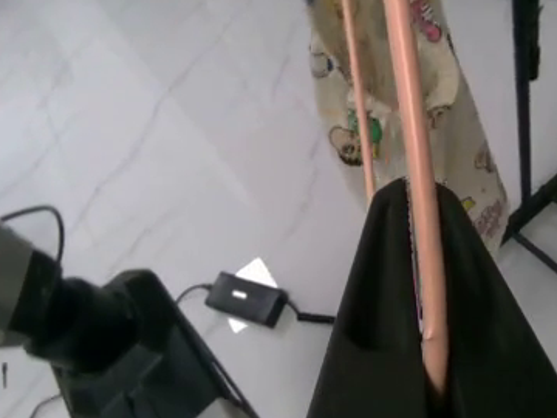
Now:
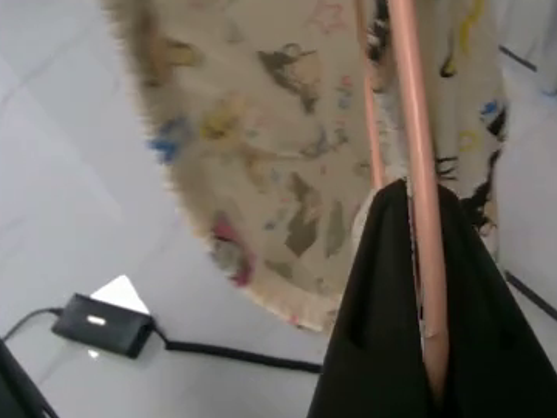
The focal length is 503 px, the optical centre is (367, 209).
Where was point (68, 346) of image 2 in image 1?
[218, 315]
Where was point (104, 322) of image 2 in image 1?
[246, 296]
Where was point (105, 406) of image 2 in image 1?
[251, 368]
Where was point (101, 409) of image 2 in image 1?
[247, 370]
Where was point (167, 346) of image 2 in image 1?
[299, 317]
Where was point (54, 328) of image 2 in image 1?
[207, 301]
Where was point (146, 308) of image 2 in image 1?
[277, 286]
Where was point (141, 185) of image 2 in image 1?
[270, 174]
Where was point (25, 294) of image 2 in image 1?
[182, 273]
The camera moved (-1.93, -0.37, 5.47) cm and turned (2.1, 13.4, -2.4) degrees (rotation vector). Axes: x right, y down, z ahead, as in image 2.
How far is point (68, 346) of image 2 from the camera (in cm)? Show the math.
Match in image 1: (218, 315)
Lens distortion: small
Without the rotation = (218, 315) rotated by (-2.1, -13.4, 2.4) degrees = (70, 337)
Disparity in y = 337 − 346 = -9 px, too small to triangulate
Estimated depth ≈ 111.3 cm
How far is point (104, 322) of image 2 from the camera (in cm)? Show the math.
Match in image 1: (246, 296)
Lens distortion: small
Without the rotation = (246, 296) rotated by (-2.1, -13.4, 2.4) degrees = (106, 316)
Disparity in y = 316 − 322 = -6 px, too small to triangulate
Estimated depth ≈ 109.6 cm
